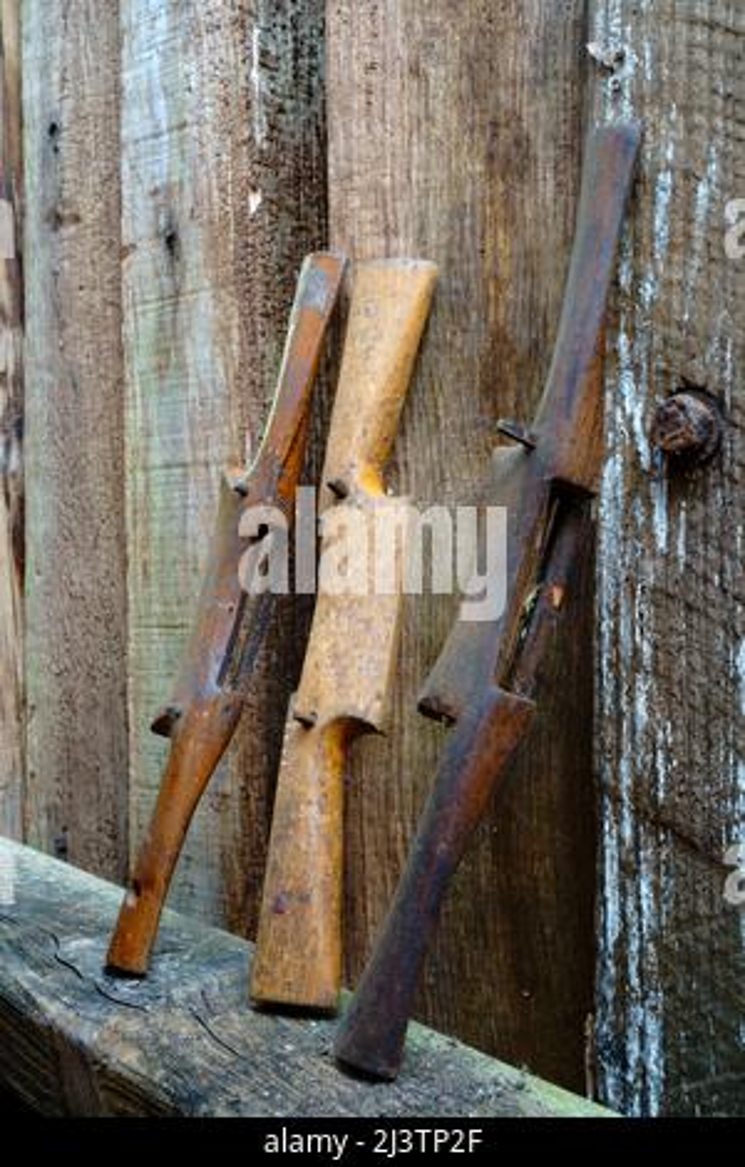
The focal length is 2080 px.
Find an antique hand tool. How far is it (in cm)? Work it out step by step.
Location: (522, 631)
Opposite edges: (373, 1071), (634, 125)
Span in the image = √((634 - 373)² + (1071 - 125)²) = 981 px
True span ≈ 31.5 cm
Depth = focal length × true span / span in the image = 2080 × 31.5 / 981 = 66.8 cm
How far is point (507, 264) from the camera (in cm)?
75.3
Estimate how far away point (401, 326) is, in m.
0.753
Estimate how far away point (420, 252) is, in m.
0.774
